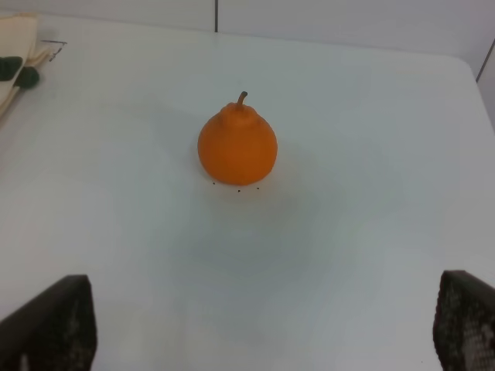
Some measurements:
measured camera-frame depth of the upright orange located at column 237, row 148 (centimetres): 45
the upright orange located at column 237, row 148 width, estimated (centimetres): 8
